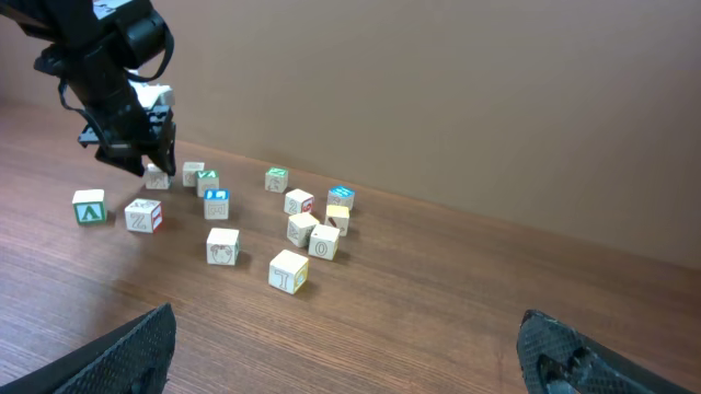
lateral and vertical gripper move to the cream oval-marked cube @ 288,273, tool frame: left: 6.0 cm; down: 14.7 cm
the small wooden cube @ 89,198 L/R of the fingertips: left
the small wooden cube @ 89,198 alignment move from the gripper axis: left: 30.9 cm; down: 10.6 cm
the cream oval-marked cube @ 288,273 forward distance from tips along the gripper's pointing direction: 21.9 cm
